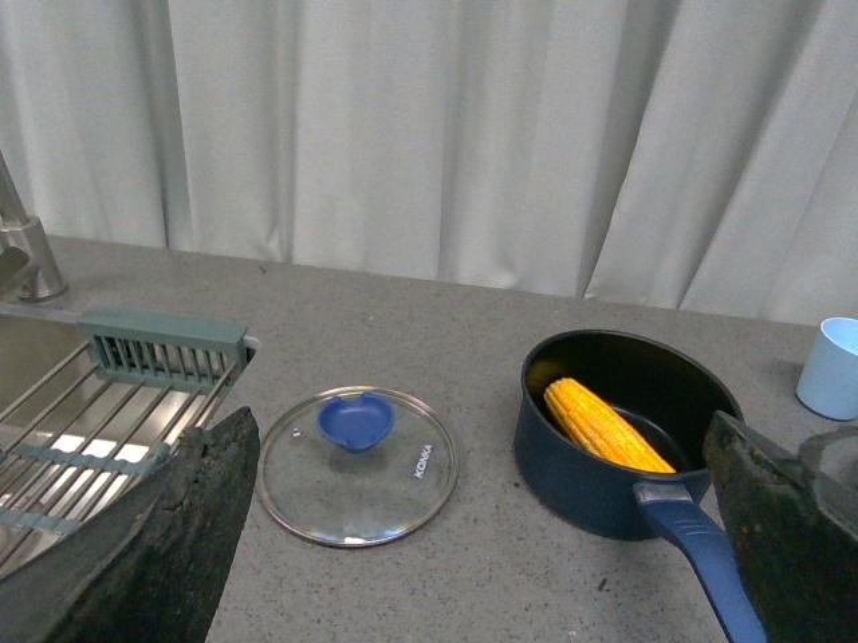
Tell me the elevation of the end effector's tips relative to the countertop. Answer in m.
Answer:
0.277 metres
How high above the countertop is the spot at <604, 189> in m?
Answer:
0.150 metres
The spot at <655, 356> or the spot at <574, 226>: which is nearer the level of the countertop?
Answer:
the spot at <655, 356>
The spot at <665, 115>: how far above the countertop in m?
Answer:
0.242 metres
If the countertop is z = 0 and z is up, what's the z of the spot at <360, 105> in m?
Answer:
0.220 metres
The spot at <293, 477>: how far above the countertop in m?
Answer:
0.000 metres
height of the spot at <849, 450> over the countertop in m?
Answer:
0.000 metres
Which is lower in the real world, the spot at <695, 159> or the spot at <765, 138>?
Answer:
the spot at <695, 159>
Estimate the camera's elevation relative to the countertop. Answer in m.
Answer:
0.348 metres
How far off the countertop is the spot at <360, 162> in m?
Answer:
0.154 metres
